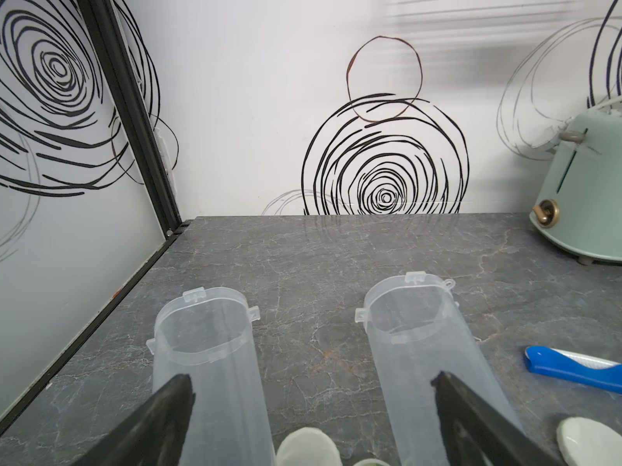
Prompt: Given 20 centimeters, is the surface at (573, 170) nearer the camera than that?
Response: no

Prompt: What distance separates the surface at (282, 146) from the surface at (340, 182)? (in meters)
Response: The 3D distance between the surface at (282, 146) and the surface at (340, 182) comes to 0.127 meters.

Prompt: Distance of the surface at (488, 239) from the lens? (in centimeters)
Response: The surface at (488, 239) is at a depth of 40.6 centimeters.

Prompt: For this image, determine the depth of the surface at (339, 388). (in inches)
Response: The surface at (339, 388) has a depth from the camera of 8.9 inches.

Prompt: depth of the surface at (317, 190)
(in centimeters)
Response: From the lens, the surface at (317, 190) is about 51.6 centimeters away.

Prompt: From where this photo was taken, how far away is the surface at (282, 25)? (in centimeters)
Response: In this image, the depth of the surface at (282, 25) is roughly 40.2 centimeters.

